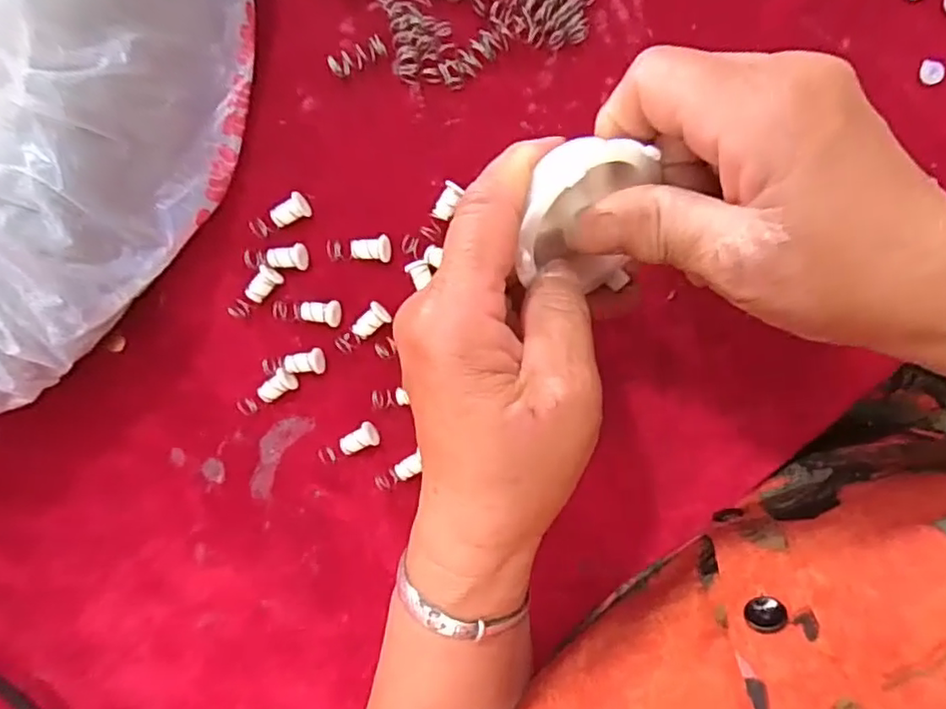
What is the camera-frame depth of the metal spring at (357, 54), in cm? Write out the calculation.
Opposite edges: (329, 70), (385, 44)
Actual size across the line of sight: about 2.7 cm
Size in the image = sqrt((385 - 329)^2 + (70 - 44)^2) = 62 px
Focal length: about 610 px
Depth = focal length * actual size / size in the image = 610 * 2.7 / 62 = 26.6 cm
